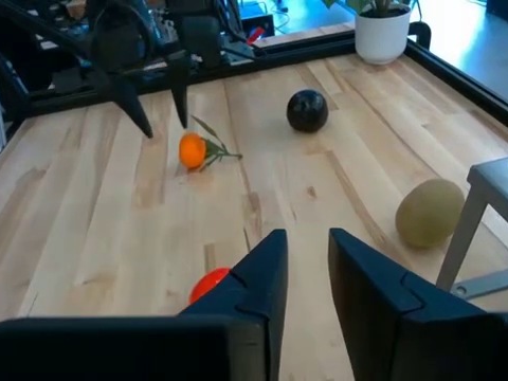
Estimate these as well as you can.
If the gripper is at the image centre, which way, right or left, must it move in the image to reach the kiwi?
right
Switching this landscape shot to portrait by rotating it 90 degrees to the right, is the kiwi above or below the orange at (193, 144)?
below
